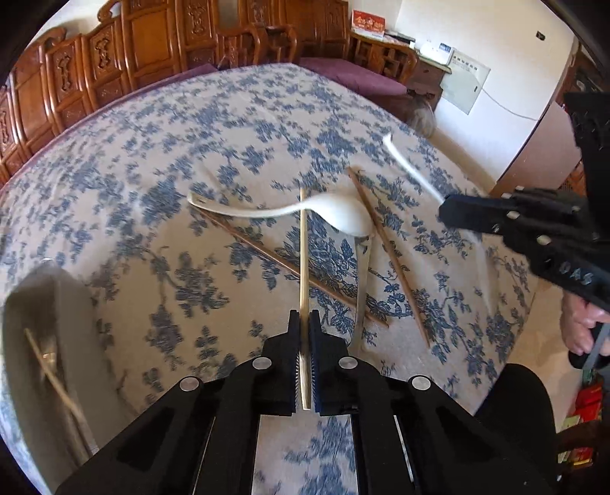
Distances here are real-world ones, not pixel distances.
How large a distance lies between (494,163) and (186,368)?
1835 millimetres

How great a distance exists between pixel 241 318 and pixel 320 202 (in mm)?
116

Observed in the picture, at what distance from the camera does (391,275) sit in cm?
19.5

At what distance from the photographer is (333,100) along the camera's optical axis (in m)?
0.374

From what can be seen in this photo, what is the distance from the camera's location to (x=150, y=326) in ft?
0.480

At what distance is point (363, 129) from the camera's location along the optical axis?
322 mm

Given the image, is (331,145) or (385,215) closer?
(385,215)

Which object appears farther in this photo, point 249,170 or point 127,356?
point 249,170

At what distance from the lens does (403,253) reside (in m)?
0.208

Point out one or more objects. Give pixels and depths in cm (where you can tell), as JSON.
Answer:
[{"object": "table", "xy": [260, 171], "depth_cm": 24.1}, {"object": "pale bamboo chopstick", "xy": [304, 259]}, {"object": "metal spoon", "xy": [362, 281], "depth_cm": 18.8}]

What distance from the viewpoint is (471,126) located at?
1.116m

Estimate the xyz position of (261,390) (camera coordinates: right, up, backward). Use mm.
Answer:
(-14, -43, -67)

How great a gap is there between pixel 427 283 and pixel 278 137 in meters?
0.251

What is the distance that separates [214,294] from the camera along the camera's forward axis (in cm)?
16.7

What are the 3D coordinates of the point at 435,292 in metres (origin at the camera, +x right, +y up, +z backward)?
(0.121, -0.031, -0.191)

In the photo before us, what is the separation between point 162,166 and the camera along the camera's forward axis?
0.766 feet

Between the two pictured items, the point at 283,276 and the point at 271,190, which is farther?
the point at 271,190

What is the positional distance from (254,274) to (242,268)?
0.037ft
